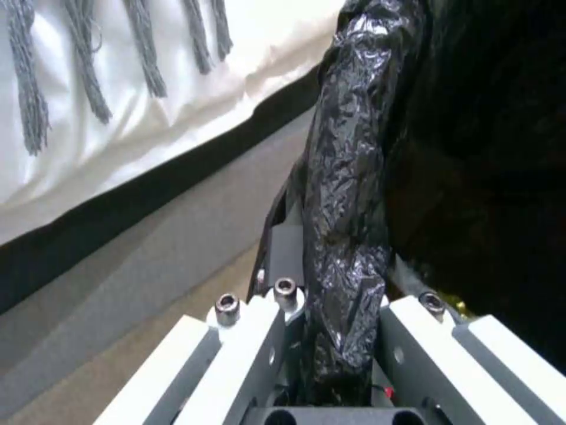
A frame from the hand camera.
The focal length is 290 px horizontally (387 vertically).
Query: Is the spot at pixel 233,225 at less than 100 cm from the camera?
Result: Yes
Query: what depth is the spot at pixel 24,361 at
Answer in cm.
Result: 40.7 cm
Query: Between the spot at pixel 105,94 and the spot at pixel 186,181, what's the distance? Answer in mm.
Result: 188 mm
